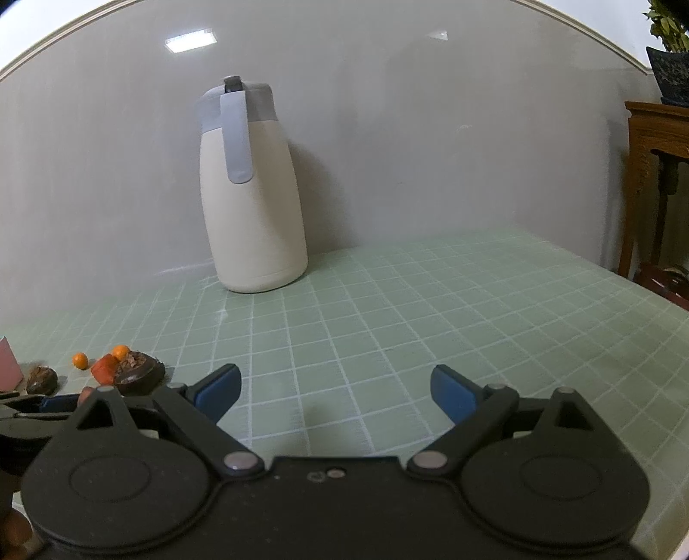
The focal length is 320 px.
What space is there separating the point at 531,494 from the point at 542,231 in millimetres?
721

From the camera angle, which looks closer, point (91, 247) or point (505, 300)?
point (505, 300)

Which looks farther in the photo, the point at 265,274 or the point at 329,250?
the point at 329,250

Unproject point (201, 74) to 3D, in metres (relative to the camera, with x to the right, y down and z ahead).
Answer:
(-0.211, -0.337, 0.377)

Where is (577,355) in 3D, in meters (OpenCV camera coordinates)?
(0.202, 0.053, 0.212)

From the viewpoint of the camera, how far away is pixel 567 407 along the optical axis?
71 mm

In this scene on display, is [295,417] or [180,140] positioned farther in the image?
[180,140]

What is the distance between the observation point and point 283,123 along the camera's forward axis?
0.431 metres

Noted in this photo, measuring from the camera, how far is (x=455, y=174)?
1.684ft

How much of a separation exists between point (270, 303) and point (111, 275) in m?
0.344

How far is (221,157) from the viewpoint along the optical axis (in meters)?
0.322

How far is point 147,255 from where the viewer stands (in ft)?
1.537

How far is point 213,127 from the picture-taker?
0.320 metres

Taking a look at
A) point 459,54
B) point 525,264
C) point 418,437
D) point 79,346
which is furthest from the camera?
point 459,54

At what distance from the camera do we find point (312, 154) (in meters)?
0.458

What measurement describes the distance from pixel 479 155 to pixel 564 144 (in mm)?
266

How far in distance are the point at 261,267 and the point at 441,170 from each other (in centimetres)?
35.0

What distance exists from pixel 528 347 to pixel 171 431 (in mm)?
263

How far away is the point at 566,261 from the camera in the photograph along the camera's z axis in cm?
39.4

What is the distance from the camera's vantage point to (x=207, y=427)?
67 millimetres

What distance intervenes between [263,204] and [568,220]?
0.688 m

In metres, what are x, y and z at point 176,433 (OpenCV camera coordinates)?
(-0.041, 0.035, 0.068)

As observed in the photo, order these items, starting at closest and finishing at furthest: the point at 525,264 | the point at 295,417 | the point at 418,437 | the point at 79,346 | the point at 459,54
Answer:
the point at 418,437, the point at 295,417, the point at 79,346, the point at 525,264, the point at 459,54
